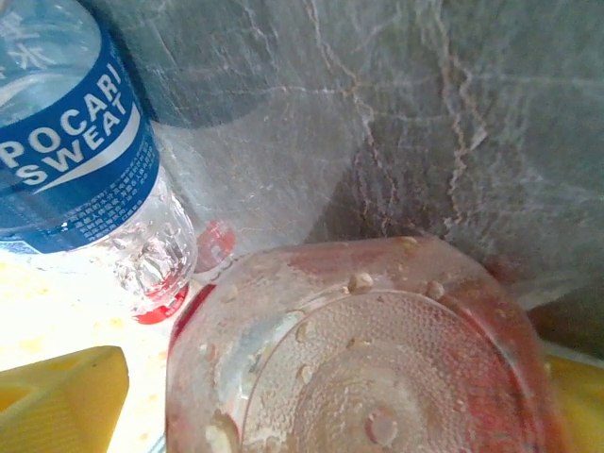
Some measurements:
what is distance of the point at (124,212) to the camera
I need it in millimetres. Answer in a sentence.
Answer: I'd estimate 119 millimetres.
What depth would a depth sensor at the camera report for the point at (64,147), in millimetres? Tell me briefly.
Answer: Looks like 93 millimetres.
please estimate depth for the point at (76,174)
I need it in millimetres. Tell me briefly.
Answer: Maybe 99 millimetres.
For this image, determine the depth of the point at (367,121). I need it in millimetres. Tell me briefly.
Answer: Maybe 68 millimetres.
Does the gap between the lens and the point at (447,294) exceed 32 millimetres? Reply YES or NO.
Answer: YES
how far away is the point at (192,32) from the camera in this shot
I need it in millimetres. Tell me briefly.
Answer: Roughly 81 millimetres from the viewpoint.
